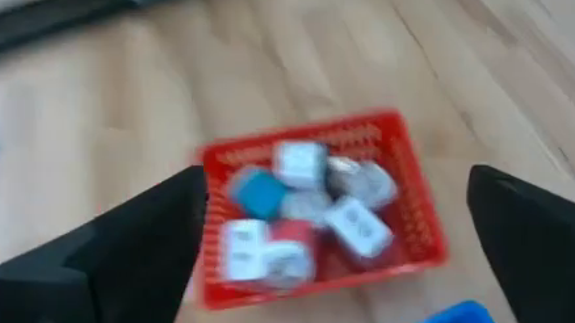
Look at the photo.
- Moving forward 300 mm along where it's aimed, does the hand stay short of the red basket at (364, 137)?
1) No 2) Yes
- 1
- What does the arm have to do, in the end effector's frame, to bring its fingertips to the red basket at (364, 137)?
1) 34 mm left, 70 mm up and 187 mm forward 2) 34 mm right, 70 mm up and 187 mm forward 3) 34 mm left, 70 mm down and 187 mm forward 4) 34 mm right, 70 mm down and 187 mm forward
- 4
